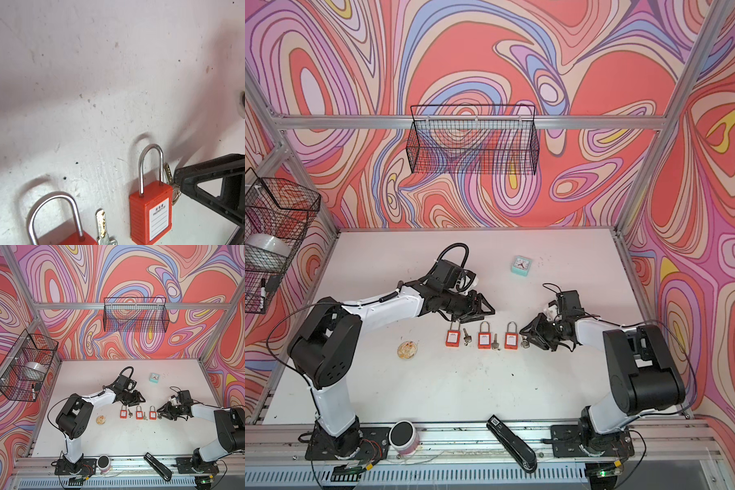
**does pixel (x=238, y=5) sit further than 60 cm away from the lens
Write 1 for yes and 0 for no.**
0

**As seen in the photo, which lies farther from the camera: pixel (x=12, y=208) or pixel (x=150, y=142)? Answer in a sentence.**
Pixel (x=150, y=142) is the more distant one.

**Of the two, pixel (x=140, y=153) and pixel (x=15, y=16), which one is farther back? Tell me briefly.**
Probably pixel (x=140, y=153).

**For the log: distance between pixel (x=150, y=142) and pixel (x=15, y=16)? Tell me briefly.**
Roughly 12.7 cm.

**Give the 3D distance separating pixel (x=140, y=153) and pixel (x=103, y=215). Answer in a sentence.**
That's roughly 5.7 cm.

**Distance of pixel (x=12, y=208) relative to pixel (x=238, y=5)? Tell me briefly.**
Straight line: 31.2 cm.

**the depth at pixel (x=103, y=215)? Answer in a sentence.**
The depth is 17.1 cm.

